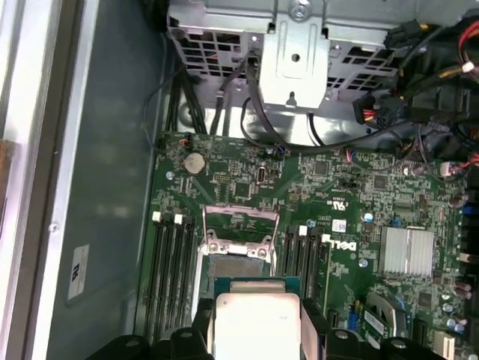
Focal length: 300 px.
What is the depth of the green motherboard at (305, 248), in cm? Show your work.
True span ≈ 29.9 cm
Endpoints: (146, 235), (457, 261)
Span in pixels = √((457 − 146)² + (261 − 235)²) = 312 px
Depth = focal length × true span ÷ span in pixels = 300 × 29.9 ÷ 312 = 28.8 cm
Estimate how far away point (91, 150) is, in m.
0.168
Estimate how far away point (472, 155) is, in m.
0.277
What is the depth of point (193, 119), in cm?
30.7
